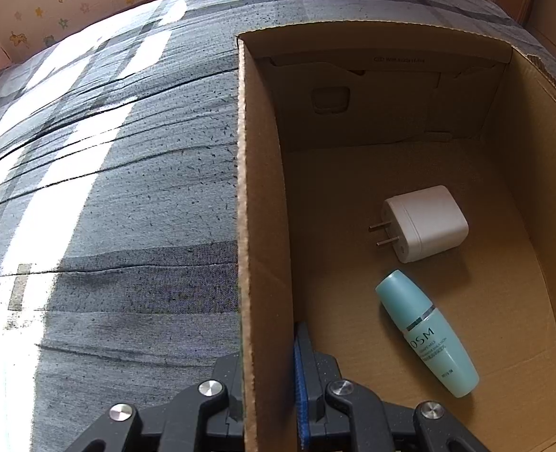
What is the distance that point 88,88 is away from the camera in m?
0.402

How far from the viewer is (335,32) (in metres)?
0.158

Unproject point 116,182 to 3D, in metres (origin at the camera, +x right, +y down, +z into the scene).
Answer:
(-0.162, -0.048, 0.263)

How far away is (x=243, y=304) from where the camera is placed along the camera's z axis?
2.94 inches

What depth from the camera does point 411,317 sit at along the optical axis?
0.475ft

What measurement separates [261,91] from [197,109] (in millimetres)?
170

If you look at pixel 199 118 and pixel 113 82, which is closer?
pixel 199 118

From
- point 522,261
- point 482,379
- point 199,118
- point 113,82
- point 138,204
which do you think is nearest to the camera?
point 482,379

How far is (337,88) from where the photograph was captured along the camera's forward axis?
19.8 cm

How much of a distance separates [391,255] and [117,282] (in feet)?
0.675

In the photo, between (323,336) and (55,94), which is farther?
(55,94)

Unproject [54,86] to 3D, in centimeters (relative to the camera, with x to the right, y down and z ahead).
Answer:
(-48.4, -32.7, 45.3)

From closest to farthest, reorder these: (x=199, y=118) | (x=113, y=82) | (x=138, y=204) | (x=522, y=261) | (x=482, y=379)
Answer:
(x=482, y=379)
(x=522, y=261)
(x=138, y=204)
(x=199, y=118)
(x=113, y=82)

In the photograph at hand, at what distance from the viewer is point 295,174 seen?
235mm

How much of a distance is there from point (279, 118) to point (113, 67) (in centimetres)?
42.7

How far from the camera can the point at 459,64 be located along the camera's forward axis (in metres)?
0.169

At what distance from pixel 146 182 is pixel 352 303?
0.687 feet

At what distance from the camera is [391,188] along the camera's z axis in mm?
217

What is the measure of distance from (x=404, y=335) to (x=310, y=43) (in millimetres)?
190

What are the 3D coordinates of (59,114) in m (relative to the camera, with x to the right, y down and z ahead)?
(-0.371, -0.204, 0.375)

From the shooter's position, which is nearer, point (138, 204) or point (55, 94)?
point (138, 204)

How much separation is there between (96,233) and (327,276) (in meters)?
0.205

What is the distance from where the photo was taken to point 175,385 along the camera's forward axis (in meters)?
0.159
